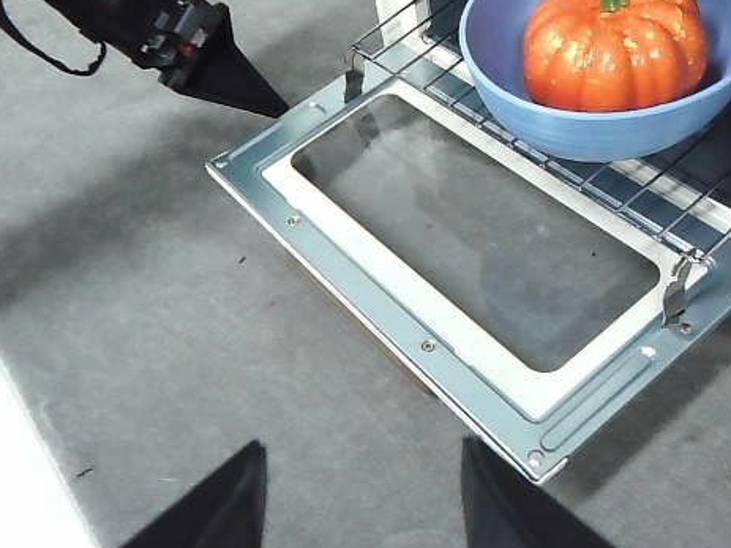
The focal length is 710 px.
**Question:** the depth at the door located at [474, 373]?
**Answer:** I'd say 0.337 m.

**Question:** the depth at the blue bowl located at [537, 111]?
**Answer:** I'd say 0.310 m.

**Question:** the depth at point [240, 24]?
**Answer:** I'd say 0.615 m.

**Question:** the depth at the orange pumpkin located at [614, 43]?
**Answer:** I'd say 0.313 m.

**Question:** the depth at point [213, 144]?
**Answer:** I'd say 0.530 m.

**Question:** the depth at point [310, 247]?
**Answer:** I'd say 0.401 m.

